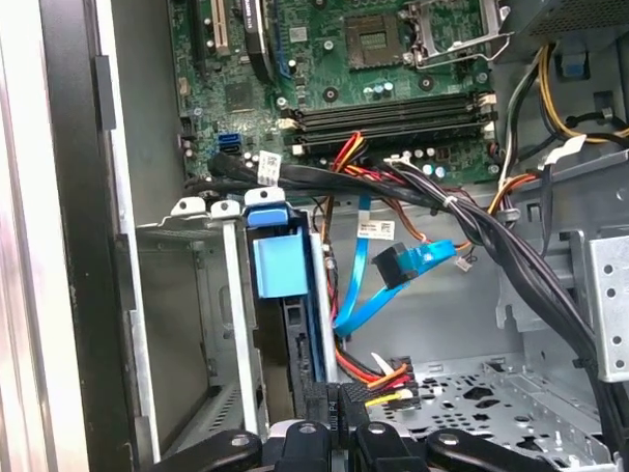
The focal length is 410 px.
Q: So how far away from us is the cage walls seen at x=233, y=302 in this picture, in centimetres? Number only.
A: 18.2
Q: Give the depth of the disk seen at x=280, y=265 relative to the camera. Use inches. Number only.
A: 7.1
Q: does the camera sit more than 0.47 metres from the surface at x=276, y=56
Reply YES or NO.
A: NO
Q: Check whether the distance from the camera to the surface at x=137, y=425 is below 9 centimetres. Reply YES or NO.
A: NO
